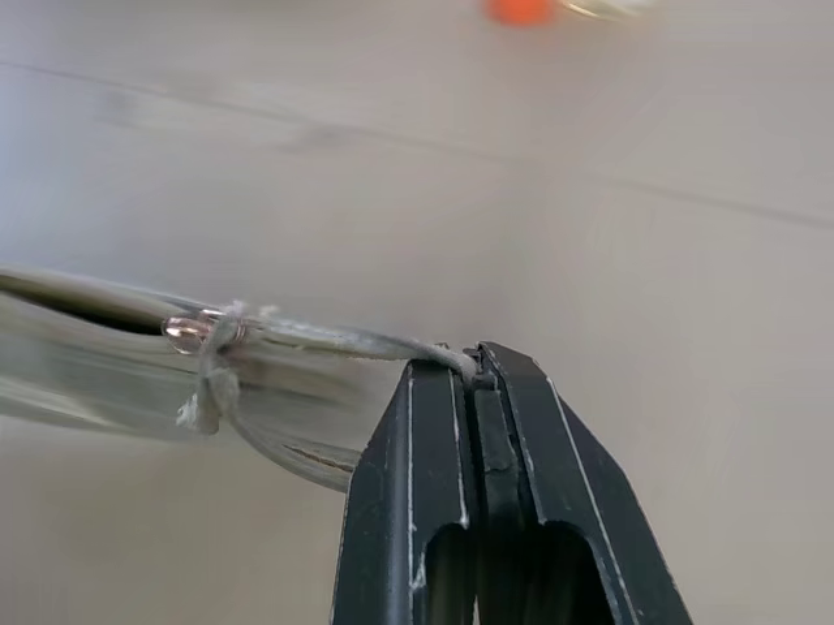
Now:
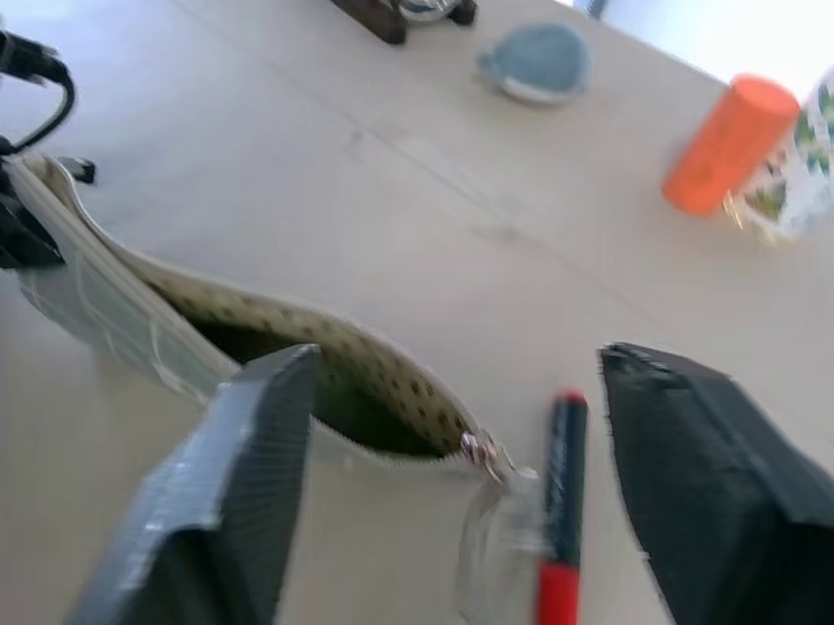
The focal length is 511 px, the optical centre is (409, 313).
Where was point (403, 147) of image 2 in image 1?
[222, 95]
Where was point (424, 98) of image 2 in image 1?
[233, 31]
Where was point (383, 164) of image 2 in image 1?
[204, 122]
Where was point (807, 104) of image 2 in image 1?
out of view
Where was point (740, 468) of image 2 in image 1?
on the gripper
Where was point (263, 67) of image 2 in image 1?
[45, 68]
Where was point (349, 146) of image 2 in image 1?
[162, 118]
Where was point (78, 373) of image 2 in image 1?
out of view
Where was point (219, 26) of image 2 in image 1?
out of view
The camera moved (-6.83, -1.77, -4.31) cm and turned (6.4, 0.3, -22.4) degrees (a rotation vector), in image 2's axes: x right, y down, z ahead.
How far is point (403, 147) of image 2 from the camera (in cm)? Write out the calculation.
Match in image 1: (222, 95)
Lens distortion: small
Corrected for the turn = (222, 95) rotated by (-6.4, -0.3, 22.4) degrees = (310, 106)
Parallax in x = 310 - 403 = -93 px
Pixels from centre = 310 - 409 = -99 px
Depth = (focal length * move right - pixels from centre * move ahead) / parallax = (511 * (-6.83) - (-99) * (-4.31)) / (-93) = (-3490.13 - 426.69) / (-93) = -3916.82 / (-93) = 42.1 cm
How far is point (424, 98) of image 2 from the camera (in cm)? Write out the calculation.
Match in image 1: (233, 31)
Lens distortion: small
Corrected for the turn = (233, 31) rotated by (-6.4, -0.3, 22.4) degrees = (344, 57)
Parallax in x = 344 - 424 = -80 px
Pixels from centre = 344 - 409 = -65 px
Depth = (focal length * move right - pixels from centre * move ahead) / parallax = (511 * (-6.83) - (-65) * (-4.31)) / (-80) = (-3490.13 - 280.15) / (-80) = -3770.28 / (-80) = 47.1 cm
